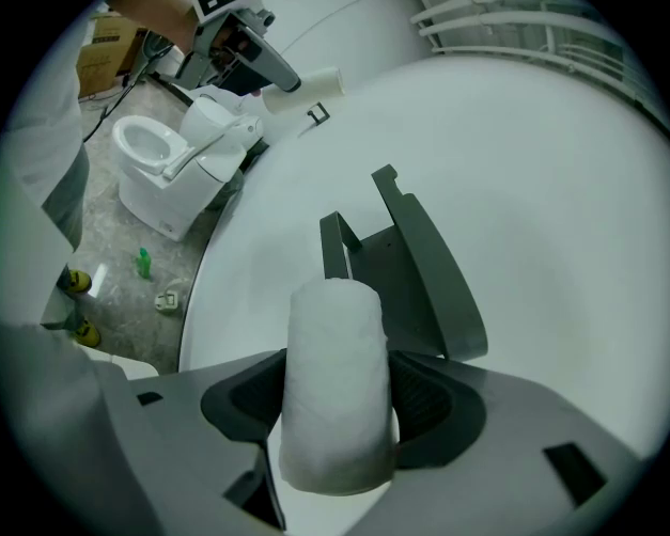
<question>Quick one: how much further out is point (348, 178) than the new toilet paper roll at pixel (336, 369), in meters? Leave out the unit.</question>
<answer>0.264</answer>
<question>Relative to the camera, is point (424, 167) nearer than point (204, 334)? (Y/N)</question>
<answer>Y</answer>
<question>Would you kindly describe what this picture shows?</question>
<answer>A gripper holds a white roll in front of a dark grey wall-mounted holder, with a white toilet, another gripper and part of a person also in view.</answer>
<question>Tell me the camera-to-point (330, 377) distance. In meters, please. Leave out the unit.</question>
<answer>0.066</answer>
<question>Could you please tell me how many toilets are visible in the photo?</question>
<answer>One</answer>
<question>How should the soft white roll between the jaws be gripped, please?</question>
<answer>Gently, to avoid crushing it</answer>
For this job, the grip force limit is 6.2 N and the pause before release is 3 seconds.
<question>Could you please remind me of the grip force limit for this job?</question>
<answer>6.2 N</answer>
